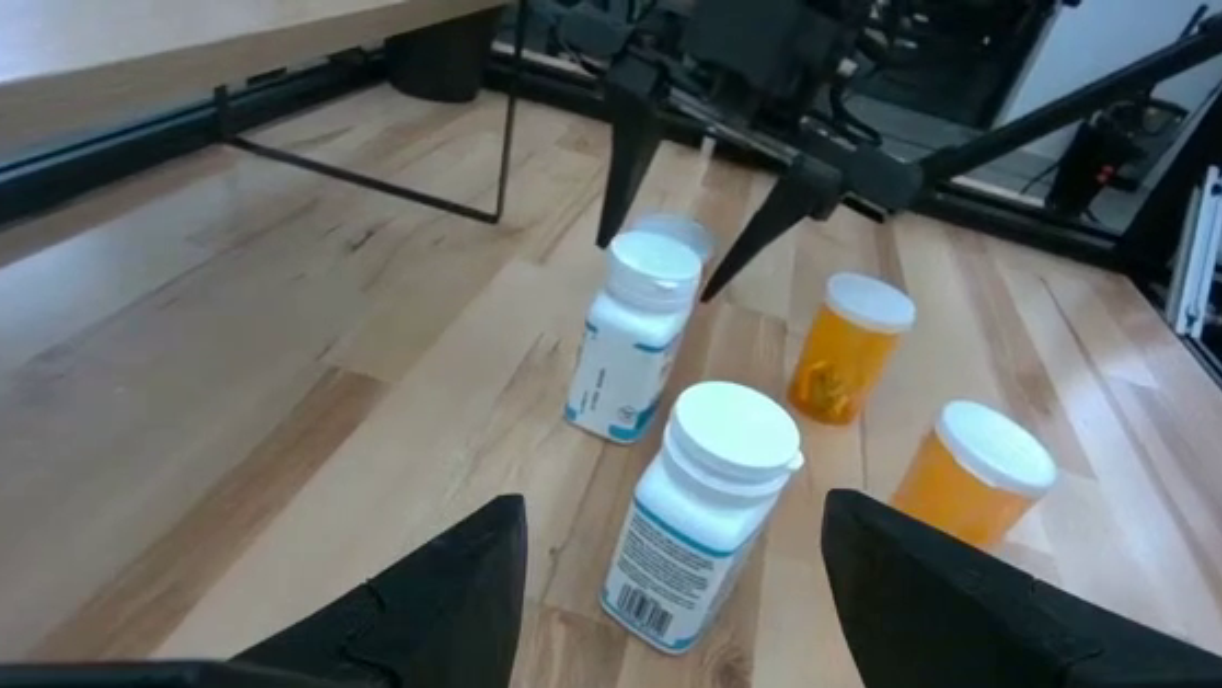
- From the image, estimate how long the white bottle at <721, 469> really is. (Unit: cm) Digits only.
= 9.1
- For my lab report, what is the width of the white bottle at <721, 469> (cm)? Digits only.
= 3.8
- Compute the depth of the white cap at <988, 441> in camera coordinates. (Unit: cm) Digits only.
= 25.9
